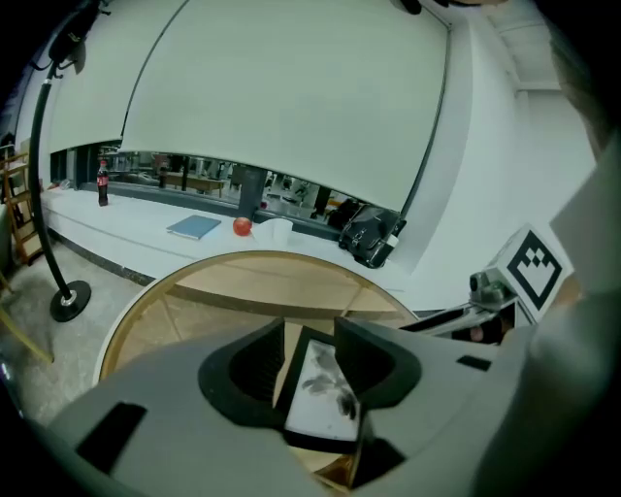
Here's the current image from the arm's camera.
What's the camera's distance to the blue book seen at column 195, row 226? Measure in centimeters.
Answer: 51.2 cm
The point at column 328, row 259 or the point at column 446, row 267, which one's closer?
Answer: the point at column 328, row 259
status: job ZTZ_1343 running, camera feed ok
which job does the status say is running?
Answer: the job running is ZTZ_1343.
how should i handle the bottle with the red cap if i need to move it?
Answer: grip it gently around the middle and keep it upright so it doesn't tip over.
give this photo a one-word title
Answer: gripper
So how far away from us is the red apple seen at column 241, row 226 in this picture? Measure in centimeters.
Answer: 55.7 cm
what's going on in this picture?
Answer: a gripper holds a dark-framed flat object with a pale face over a round wooden-looking surface, with a white ledge under pulled-down blinds in the background.
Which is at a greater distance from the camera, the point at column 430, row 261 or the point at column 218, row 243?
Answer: the point at column 430, row 261
